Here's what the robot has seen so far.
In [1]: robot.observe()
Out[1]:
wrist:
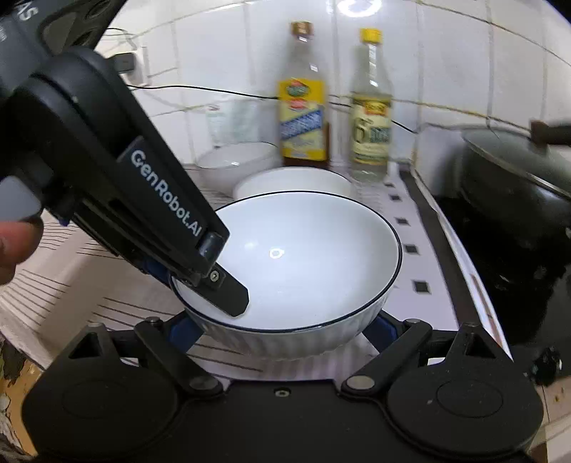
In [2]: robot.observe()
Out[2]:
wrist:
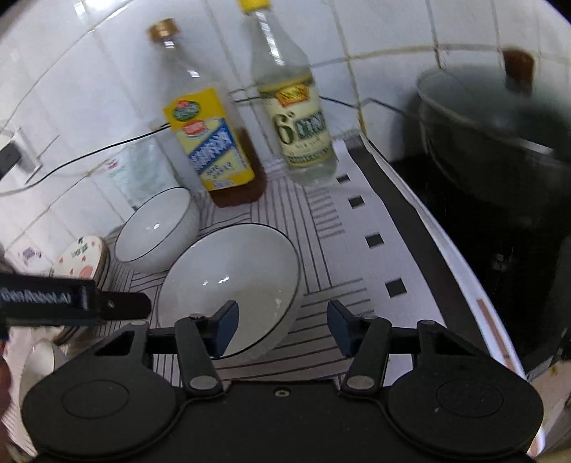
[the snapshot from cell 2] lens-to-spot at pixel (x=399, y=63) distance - 11.6 inches
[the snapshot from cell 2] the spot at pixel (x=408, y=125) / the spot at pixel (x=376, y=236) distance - 9.8 inches
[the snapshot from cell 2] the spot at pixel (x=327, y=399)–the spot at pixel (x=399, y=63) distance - 16.5 inches
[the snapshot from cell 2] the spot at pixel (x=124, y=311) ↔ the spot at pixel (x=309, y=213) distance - 8.8 inches
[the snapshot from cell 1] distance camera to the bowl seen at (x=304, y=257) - 6.5 inches
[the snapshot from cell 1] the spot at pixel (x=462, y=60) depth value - 12.0 inches
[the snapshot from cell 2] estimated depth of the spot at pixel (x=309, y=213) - 11.8 inches
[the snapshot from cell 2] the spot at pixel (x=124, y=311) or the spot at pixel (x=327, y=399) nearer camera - the spot at pixel (x=327, y=399)
